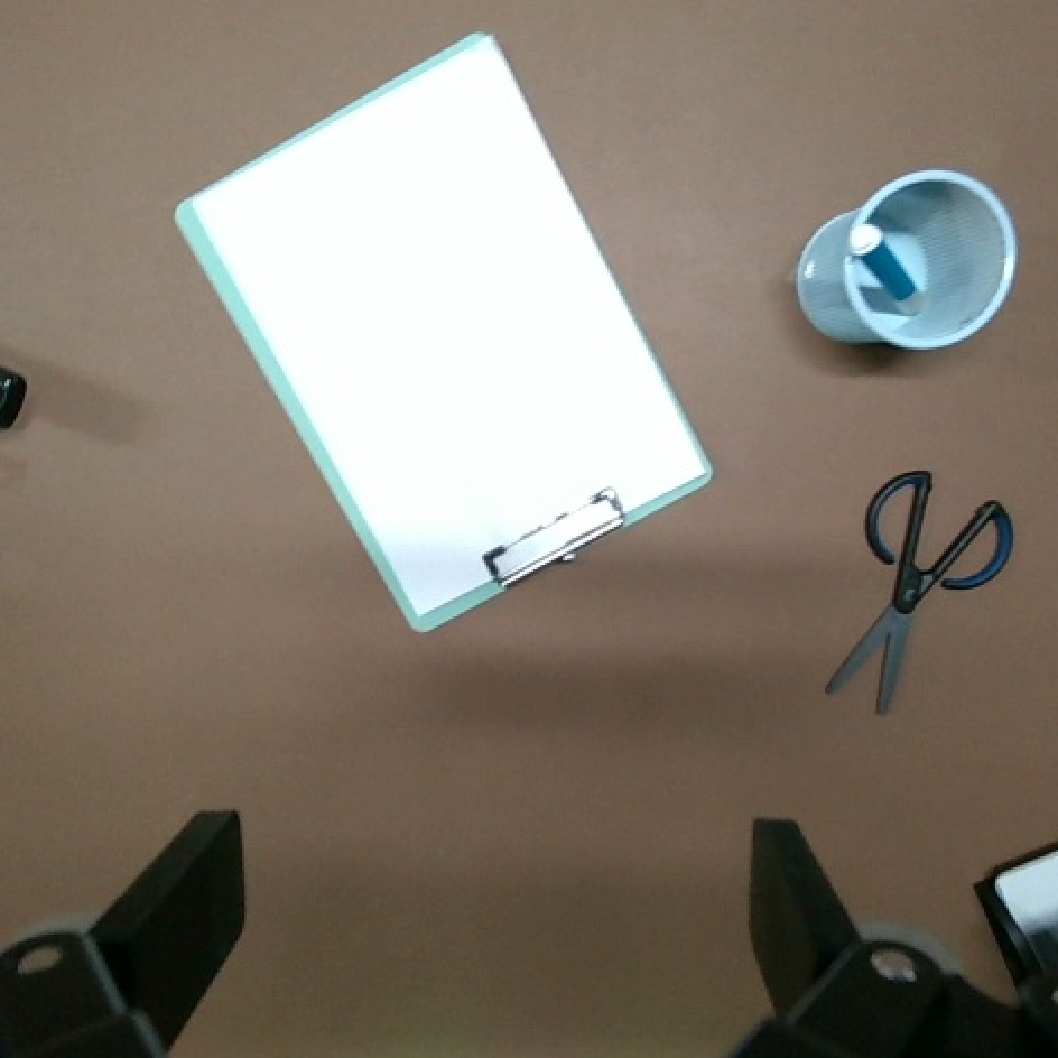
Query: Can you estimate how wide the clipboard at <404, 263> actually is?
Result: 22.1 centimeters
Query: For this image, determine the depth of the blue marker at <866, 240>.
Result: 43.0 centimeters
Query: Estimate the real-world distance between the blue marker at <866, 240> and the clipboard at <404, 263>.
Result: 27.3 centimeters
